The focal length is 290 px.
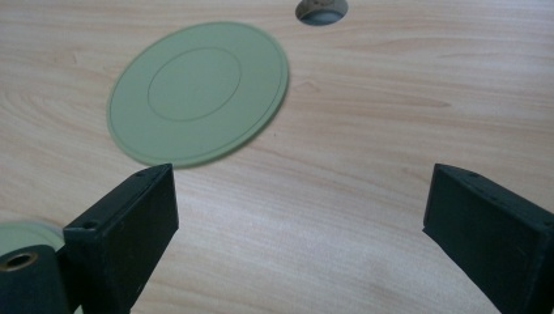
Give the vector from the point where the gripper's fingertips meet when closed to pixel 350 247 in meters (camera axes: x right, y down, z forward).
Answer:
(0.034, 0.046, 0.050)

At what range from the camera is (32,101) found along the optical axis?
0.272m

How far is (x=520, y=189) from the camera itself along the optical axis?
164 mm

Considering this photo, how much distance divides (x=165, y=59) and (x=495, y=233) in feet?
0.903

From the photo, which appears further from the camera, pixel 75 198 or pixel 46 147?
pixel 46 147

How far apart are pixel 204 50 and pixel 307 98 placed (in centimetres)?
11.5

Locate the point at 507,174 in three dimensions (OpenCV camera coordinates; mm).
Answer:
(138, 11, 168)

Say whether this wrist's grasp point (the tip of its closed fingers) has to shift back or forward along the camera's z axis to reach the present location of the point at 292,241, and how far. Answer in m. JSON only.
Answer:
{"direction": "forward", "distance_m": 0.057}

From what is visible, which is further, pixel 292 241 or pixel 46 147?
pixel 46 147

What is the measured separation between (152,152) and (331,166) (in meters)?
0.135

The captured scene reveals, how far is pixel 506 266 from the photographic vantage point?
0.067 m

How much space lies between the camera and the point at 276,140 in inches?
8.11

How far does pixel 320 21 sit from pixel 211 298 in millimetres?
257

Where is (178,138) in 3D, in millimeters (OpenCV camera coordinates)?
(-76, -14, 220)

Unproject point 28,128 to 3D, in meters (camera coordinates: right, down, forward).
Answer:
(-0.224, -0.025, 0.254)

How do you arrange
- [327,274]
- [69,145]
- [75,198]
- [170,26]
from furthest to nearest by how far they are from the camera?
1. [170,26]
2. [69,145]
3. [75,198]
4. [327,274]

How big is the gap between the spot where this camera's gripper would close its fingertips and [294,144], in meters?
0.091

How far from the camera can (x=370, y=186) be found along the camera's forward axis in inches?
7.02

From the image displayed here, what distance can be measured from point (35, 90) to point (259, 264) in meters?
0.285

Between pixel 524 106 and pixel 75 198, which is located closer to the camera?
pixel 524 106

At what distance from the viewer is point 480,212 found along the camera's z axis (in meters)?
0.073

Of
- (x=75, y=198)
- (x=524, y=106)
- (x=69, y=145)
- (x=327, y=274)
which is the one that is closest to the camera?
(x=327, y=274)

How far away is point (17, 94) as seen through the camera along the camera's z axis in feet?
0.921

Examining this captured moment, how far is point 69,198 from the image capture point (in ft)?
0.690

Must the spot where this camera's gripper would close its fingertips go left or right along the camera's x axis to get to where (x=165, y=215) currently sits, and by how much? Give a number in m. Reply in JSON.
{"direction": "left", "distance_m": 0.043}

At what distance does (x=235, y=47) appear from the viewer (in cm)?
25.7

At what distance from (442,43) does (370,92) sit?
0.248ft
